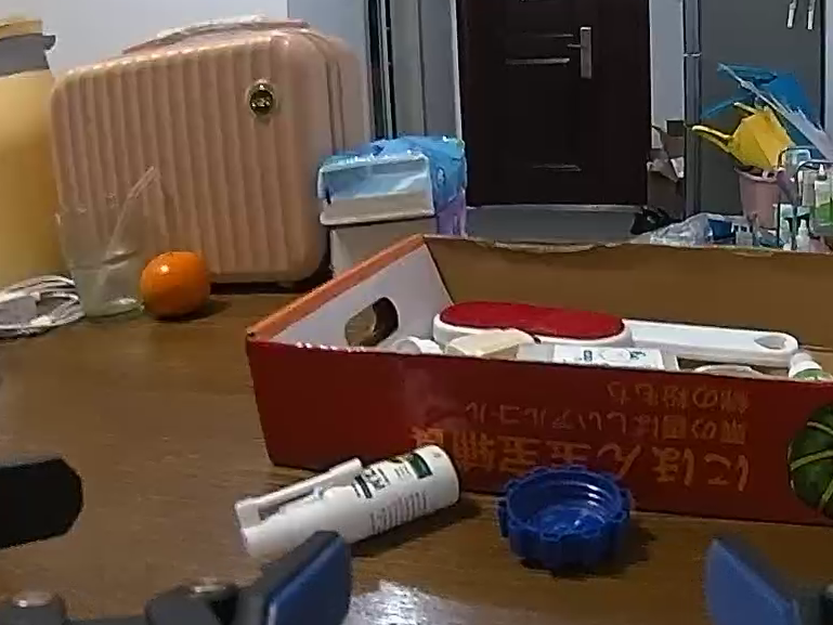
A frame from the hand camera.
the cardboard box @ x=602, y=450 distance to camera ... 344 mm.
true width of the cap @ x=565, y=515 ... 52 mm.
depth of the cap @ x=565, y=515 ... 327 mm.
